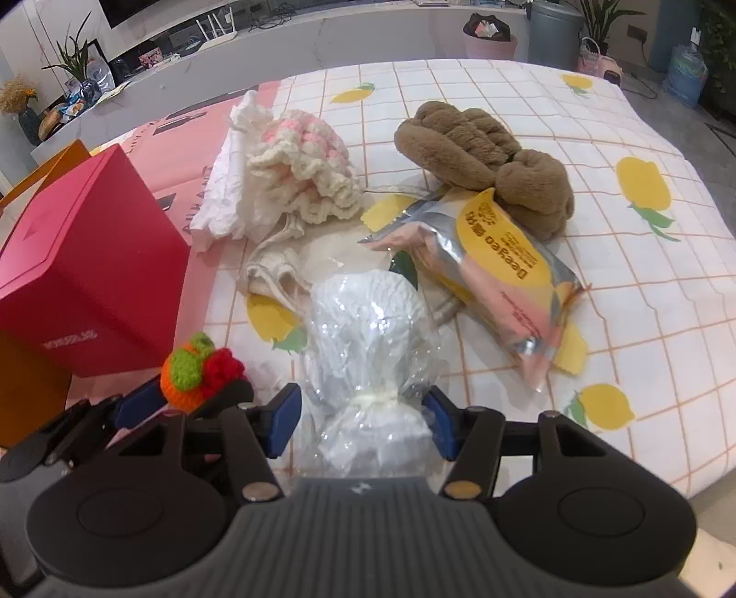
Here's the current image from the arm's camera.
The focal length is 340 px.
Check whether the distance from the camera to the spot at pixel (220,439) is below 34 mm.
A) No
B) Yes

A

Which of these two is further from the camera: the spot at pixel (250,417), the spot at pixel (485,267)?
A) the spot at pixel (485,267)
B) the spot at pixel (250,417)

A

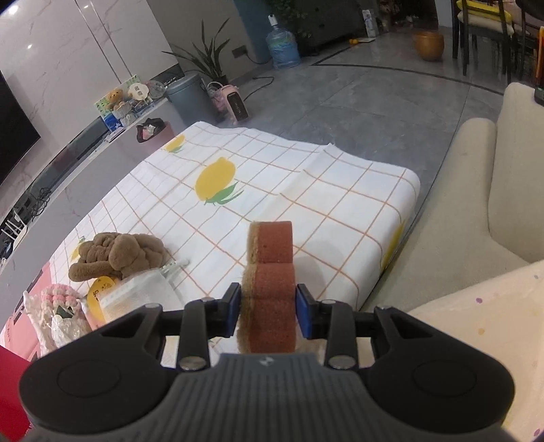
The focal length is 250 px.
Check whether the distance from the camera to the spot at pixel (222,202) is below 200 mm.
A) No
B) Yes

A

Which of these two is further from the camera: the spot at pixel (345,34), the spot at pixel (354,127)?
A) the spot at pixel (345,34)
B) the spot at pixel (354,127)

A

